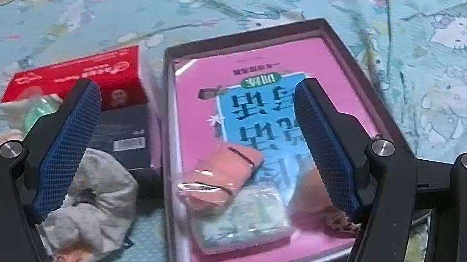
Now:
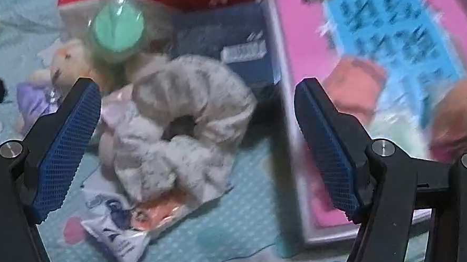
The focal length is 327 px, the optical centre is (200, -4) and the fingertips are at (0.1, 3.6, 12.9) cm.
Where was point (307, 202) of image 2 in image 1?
[189, 256]
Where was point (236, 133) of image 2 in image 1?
[123, 203]
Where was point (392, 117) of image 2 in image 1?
[258, 193]
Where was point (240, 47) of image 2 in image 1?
[127, 141]
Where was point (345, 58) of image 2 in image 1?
[224, 145]
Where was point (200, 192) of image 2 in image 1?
[100, 244]
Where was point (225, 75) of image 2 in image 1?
[110, 161]
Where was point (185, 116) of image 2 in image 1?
[87, 189]
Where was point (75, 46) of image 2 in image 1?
[15, 135]
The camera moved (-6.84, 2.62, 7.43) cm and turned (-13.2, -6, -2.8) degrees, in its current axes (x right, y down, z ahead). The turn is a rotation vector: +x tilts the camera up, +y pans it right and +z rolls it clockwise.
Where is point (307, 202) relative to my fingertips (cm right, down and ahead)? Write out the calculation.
Match in image 1: (189, 256)
Lens distortion: too large to triangulate
Estimated depth ≈ 17.1 cm
Right of the camera ≈ 6.9 cm
Down from the camera ≈ 13.2 cm
Offset = (right, down, depth) - fingertips = (6.9, 13.2, 17.1) - (0.1, 3.6, 12.9) = (6.8, 9.6, 4.2) cm
Between the fingers? no
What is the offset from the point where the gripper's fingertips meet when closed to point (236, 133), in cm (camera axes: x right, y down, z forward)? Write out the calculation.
Match in image 1: (123, 203)
Lens distortion: too large to triangulate
Estimated depth ≈ 19.5 cm
Right of the camera ≈ 2.3 cm
Down from the camera ≈ 8.7 cm
Offset = (right, down, depth) - fingertips = (2.3, 8.7, 19.5) - (0.1, 3.6, 12.9) = (2.2, 5.1, 6.6) cm
Between the fingers? no
